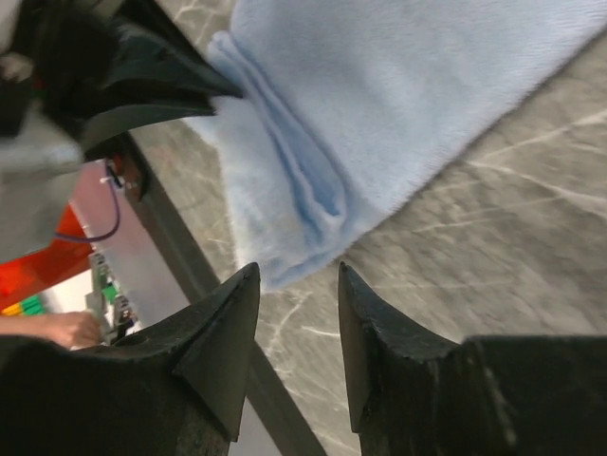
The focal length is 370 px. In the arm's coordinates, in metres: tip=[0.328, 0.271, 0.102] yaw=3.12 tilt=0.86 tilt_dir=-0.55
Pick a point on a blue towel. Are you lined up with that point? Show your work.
Blue towel: at (370, 92)
Spot straight below the gripper: (416, 207)
Gap right in the picture ≈ -0.034 m
Gap up in the picture ≈ 0.056 m
Picture right, in the arm's axes = (cos(yaw), sin(yaw)) = (cos(3.12), sin(3.12)) = (-1.000, 0.022)
Picture up, in the arm's axes = (-sin(yaw), cos(yaw)) = (-0.022, -1.000)
Move = gap right · picture right + gap up · picture up = -0.034 · (-1.000, 0.022) + 0.056 · (-0.022, -1.000) = (0.033, -0.057) m
Target = tip + move = (0.328, 0.271) + (0.033, -0.057) = (0.361, 0.214) m
Length of the move = √(0.033² + (-0.057)²) = 0.066 m
Lined up (within 0.02 m)? 0.066 ≥ 0.02, so no
